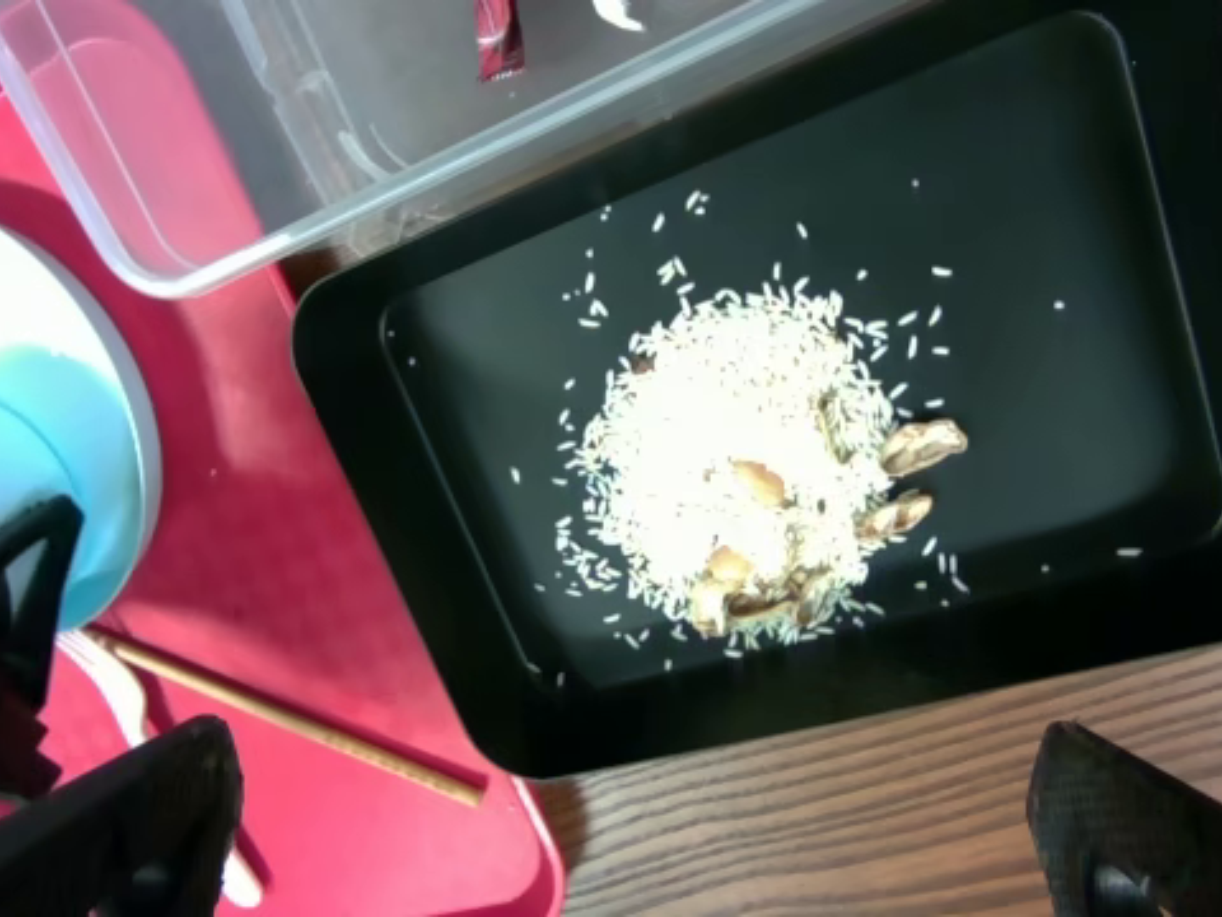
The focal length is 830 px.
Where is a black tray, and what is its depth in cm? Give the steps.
Location: (1062, 118)
Edge pixels: (744, 89), (875, 713)
Size in the image = √((875 - 744)² + (713 - 89)²) = 638 px
Real size ≈ 19.1 cm
Depth = focal length × real size / size in the image = 830 × 19.1 / 638 = 24.8 cm
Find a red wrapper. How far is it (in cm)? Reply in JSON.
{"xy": [502, 49], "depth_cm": 24.7}
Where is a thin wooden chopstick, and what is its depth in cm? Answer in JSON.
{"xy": [378, 755], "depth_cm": 35.0}
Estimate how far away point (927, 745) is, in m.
0.301
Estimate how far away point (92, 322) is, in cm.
31.2
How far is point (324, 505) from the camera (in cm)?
31.9
